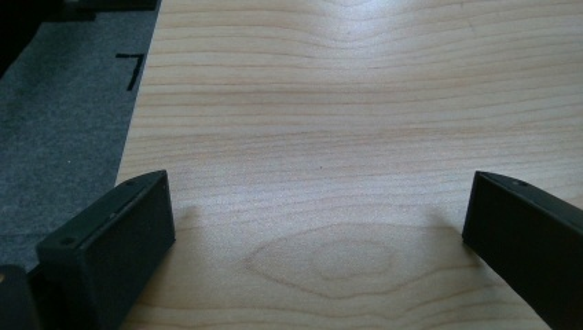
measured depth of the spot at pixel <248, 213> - 13 cm
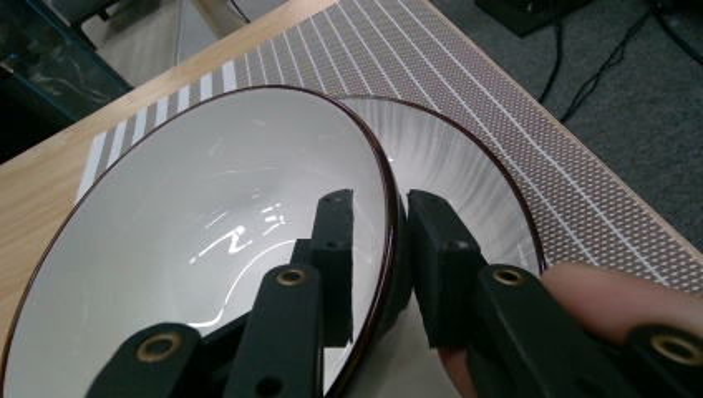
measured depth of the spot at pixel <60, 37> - 158 cm
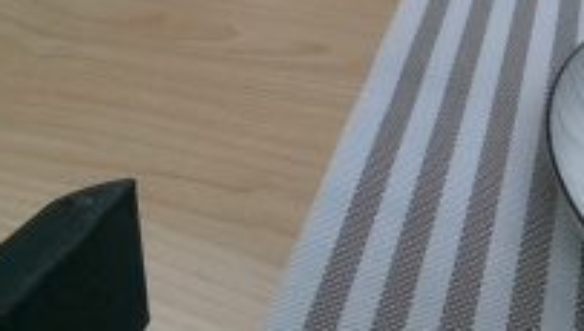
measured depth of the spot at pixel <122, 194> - 9 cm
